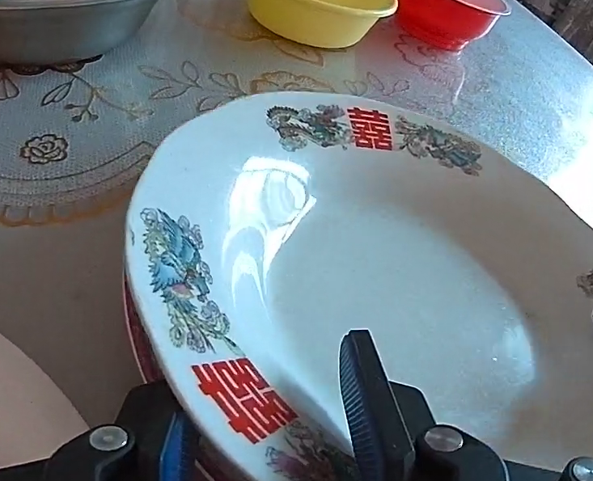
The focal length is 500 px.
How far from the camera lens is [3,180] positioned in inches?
6.91

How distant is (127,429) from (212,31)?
0.897 feet

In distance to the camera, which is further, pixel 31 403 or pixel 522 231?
pixel 522 231

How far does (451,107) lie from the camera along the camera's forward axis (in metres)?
0.321

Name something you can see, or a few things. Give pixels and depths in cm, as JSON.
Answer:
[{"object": "red bowl", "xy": [444, 8], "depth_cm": 34.5}]

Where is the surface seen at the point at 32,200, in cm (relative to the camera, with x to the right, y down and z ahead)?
(-10.3, -1.5, 17.4)

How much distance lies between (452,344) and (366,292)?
0.038 metres

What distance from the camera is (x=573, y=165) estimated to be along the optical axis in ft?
1.073

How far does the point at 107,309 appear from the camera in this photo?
157mm

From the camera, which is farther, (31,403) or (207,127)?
(207,127)

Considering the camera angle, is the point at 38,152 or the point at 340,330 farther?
the point at 38,152

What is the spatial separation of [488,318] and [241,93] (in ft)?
0.553

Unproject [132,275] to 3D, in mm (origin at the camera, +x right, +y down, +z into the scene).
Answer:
(-37, 8, 109)

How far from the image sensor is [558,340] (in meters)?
0.177

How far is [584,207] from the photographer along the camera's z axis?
0.966 feet

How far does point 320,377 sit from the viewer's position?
14.9 centimetres

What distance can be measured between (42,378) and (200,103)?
172mm

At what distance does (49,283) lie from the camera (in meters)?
0.156
